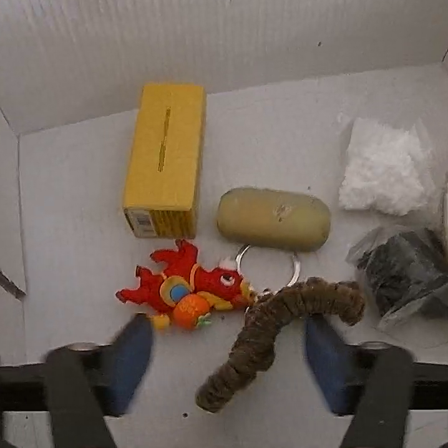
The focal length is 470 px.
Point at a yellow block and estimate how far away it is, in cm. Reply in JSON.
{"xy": [166, 155], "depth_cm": 20.7}
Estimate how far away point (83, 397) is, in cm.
7.8
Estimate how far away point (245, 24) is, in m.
0.227
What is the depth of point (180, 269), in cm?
20.4
